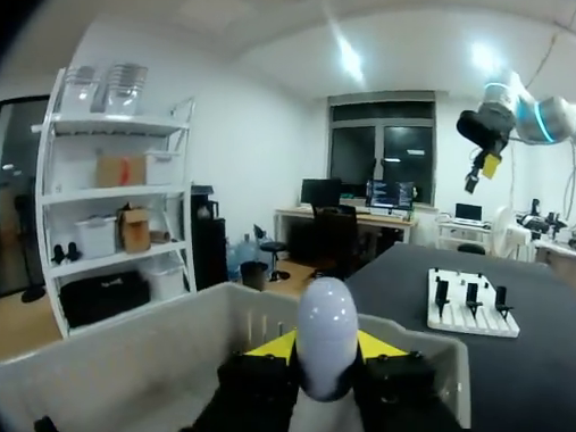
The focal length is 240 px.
Measured in 3D, the distance from the spot at pixel (269,276) to the spot at pixel (423,126) is 2.82 metres.
Measured in 3D, the distance from the spot at pixel (317,215) to the spot at pixel (523,188) is 2.59 metres.
Measured in 3D, the distance from the spot at pixel (310,266) to the spot at pixel (332,143) is 1.96 metres.
Of the spot at pixel (317,215) and the spot at pixel (423,126), the one sitting further away is the spot at pixel (423,126).
Depth comparison of the spot at pixel (269,276) and the spot at pixel (332,143): the farther is the spot at pixel (332,143).
Of the spot at pixel (174,106) and the spot at pixel (310,266), nearest the camera position is the spot at pixel (174,106).
The camera is separated from the spot at pixel (523,188) by 1.83 metres.
